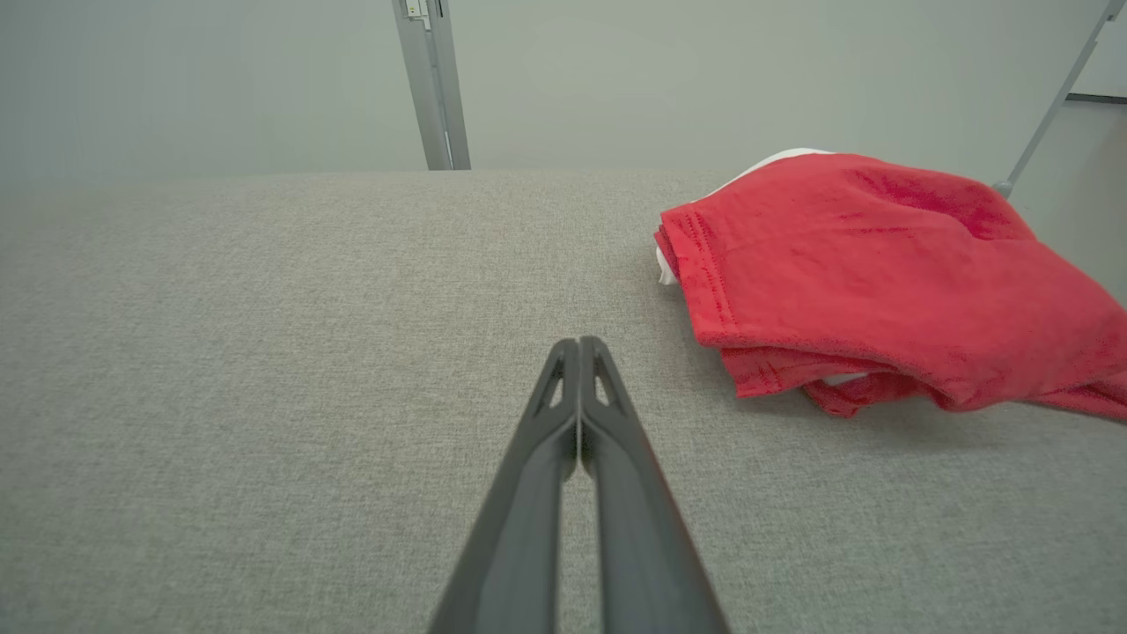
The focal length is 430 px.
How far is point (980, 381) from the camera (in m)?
0.156
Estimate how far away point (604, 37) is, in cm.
59.4
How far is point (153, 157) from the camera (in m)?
0.671
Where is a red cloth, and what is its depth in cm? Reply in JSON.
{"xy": [858, 262], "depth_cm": 17.9}
